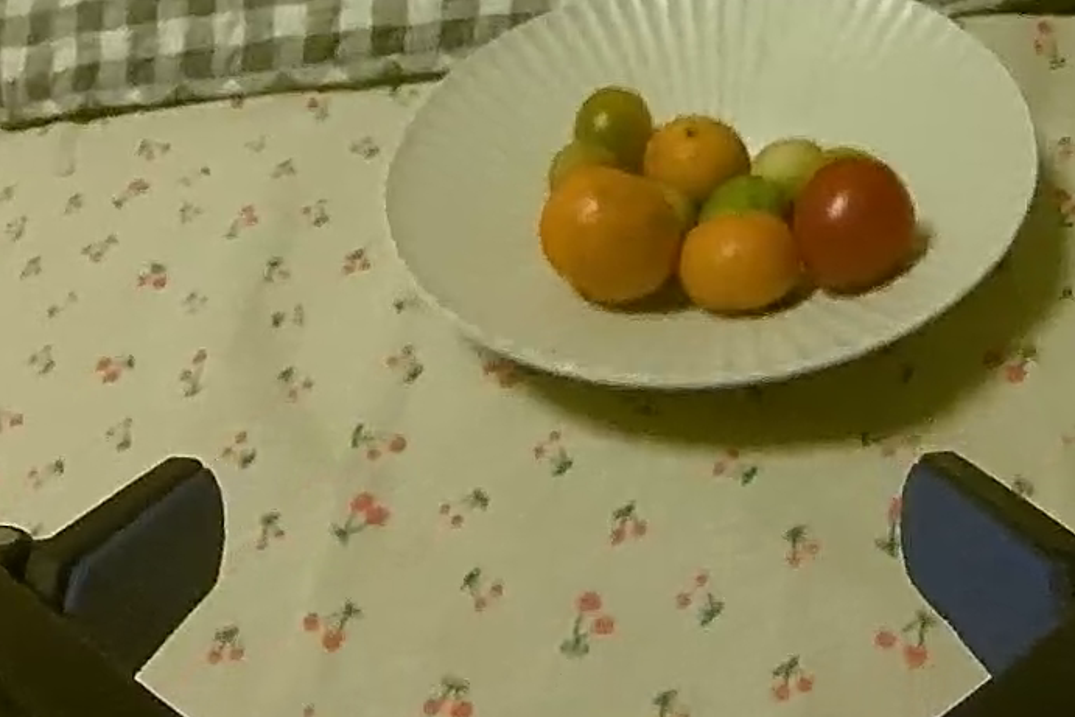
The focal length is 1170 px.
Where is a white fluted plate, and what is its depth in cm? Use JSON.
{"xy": [766, 53], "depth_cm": 43.7}
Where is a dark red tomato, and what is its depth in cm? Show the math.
Pixel: (853, 215)
Opposite edges: (833, 161), (874, 284)
Size in the image = sqrt((874 - 833)^2 + (284 - 161)^2) = 130 px
Real size ≈ 3.7 cm
Distance = focal length * real size / size in the image = 1170 * 3.7 / 130 = 33.3 cm
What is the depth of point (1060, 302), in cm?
34.5
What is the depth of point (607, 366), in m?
0.308
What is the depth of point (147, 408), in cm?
37.7
